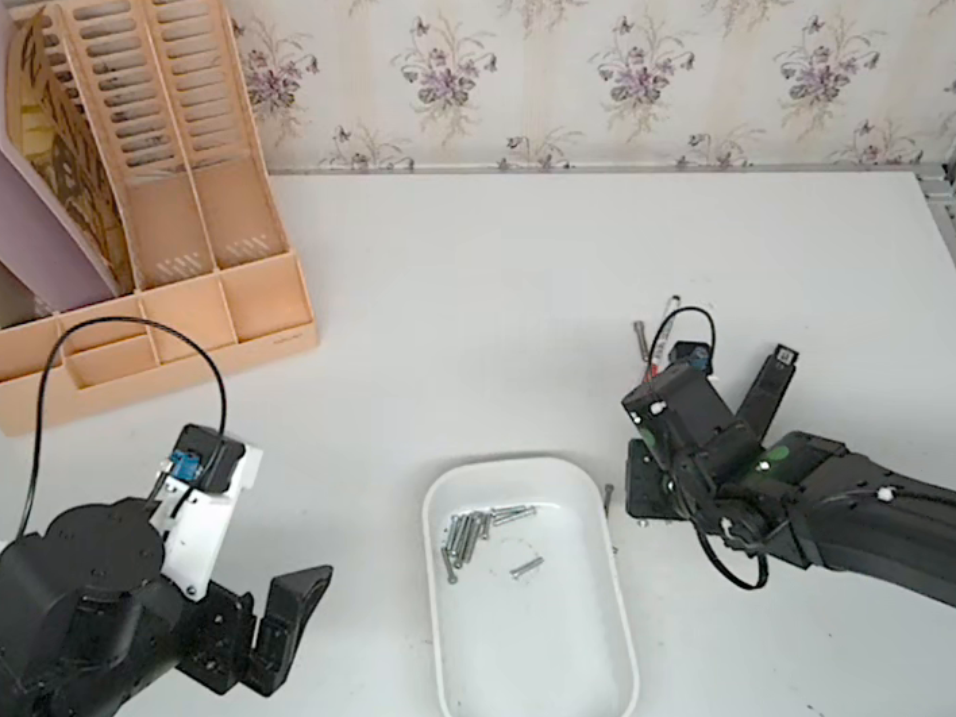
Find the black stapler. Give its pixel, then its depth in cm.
(763, 399), 99.7 cm
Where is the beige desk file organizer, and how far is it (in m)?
(141, 100), 1.112 m
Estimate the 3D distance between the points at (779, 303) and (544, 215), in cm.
30.8
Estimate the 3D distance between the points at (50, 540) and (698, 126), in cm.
95.9
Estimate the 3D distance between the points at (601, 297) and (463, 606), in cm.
38.8
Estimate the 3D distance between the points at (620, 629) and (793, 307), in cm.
45.8
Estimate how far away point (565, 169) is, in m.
1.27
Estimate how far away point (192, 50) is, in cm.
109.9
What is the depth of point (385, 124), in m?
1.22
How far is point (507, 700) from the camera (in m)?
0.83
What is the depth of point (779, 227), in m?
1.21
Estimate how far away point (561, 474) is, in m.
0.91
